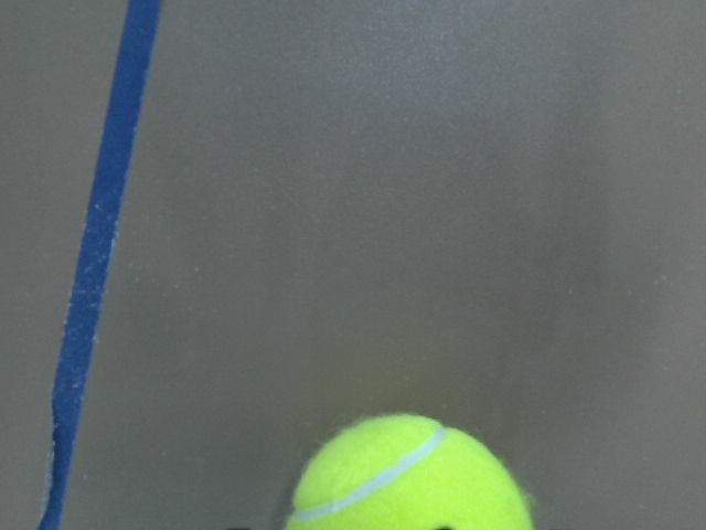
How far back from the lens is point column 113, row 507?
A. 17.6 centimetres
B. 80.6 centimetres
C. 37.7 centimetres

A

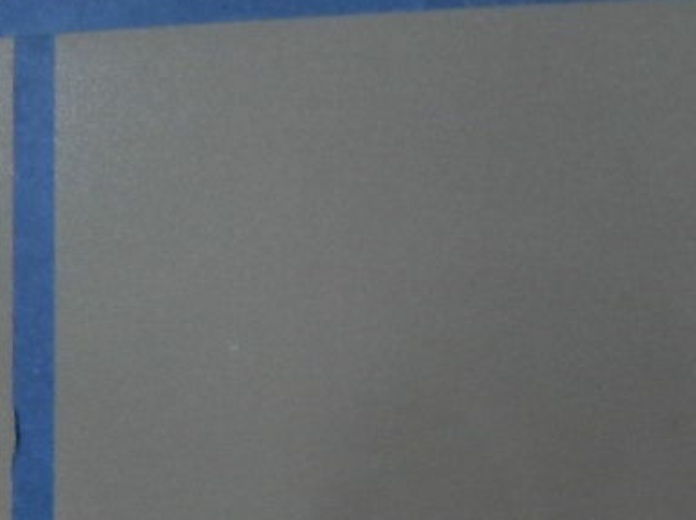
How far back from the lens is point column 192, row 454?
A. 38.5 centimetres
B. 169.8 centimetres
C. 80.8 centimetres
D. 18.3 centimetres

D

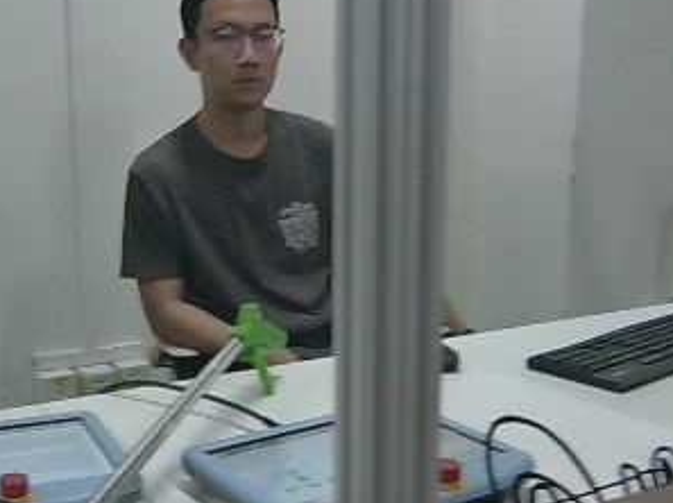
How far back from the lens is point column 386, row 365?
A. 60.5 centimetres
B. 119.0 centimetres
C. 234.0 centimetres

A

